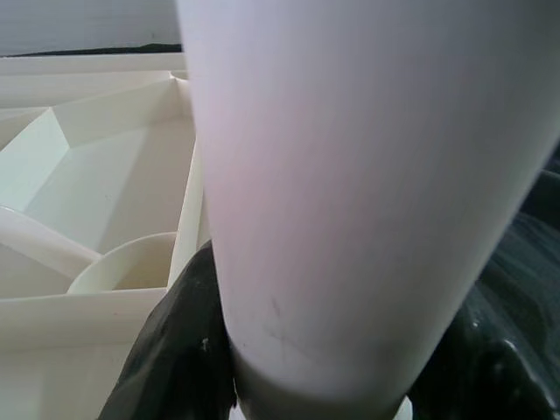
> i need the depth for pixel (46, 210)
Close to 20.5 centimetres.
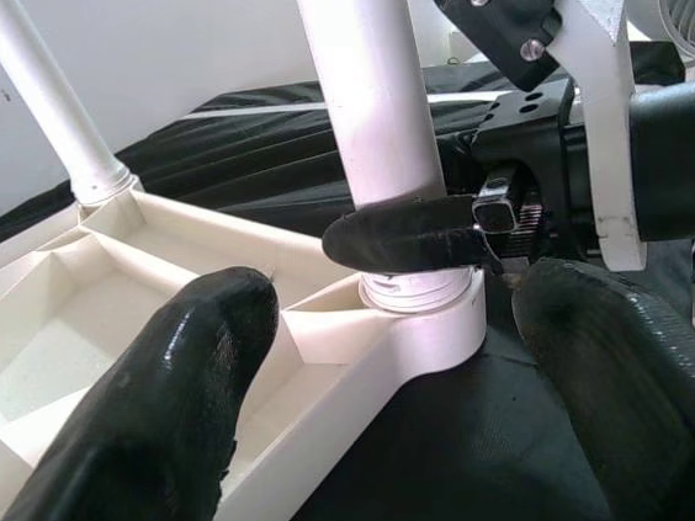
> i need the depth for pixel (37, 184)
Close to 55.5 centimetres.
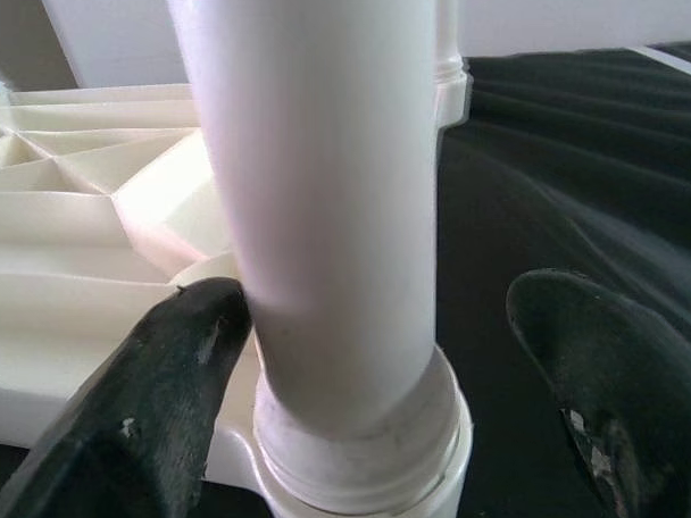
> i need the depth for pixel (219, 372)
Close to 7.9 centimetres.
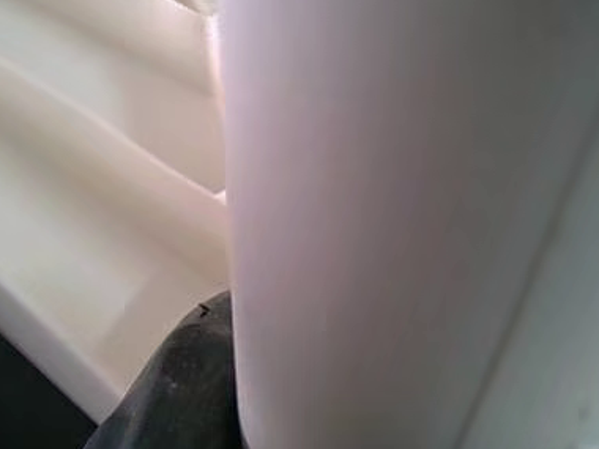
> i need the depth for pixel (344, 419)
Close to 5.4 centimetres.
